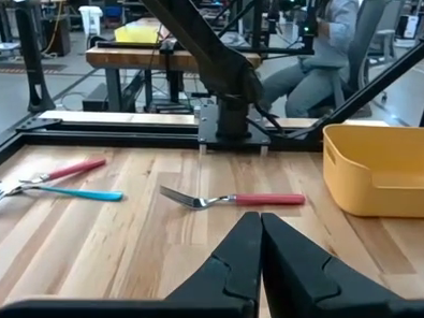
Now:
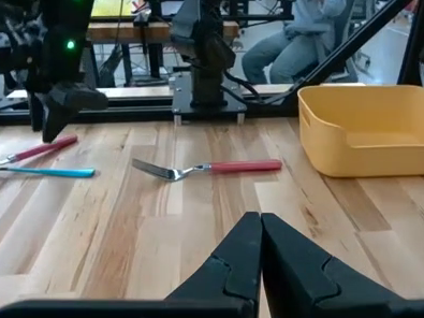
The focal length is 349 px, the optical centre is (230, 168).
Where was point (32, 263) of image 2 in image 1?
[62, 283]
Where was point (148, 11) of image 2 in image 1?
[174, 40]
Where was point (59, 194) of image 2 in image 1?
[88, 216]
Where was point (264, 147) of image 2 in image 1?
[287, 181]
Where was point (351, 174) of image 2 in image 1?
[375, 214]
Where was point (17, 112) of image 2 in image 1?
[50, 132]
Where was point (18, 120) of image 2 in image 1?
[50, 141]
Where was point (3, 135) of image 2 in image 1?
[36, 155]
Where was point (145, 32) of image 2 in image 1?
[170, 60]
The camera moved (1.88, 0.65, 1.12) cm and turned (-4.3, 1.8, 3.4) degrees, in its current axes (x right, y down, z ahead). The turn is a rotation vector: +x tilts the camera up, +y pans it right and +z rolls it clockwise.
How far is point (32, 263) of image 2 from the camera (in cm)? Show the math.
Match in image 1: (62, 283)
Lens distortion: small
Without the rotation = (62, 283) rotated by (4.3, -1.8, -3.4) degrees = (59, 266)
Parallax in x = 59 - 32 = 27 px
Pixels from centre = 59 - 230 = -171 px
Depth = (focal length * move right - pixels from centre * move ahead) / parallax = (349 * 1.88 - (-171) * 1.12) / 27 = (656.12 - (-191.52)) / 27 = 847.64 / 27 = 31.4 cm
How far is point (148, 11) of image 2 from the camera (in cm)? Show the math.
Match in image 1: (174, 40)
Lens distortion: small
Without the rotation = (174, 40) rotated by (4.3, -1.8, -3.4) degrees = (152, 13)
Parallax in x = 152 - 148 = 4 px, too small to triangulate
Depth by eye ~ 163.5 cm
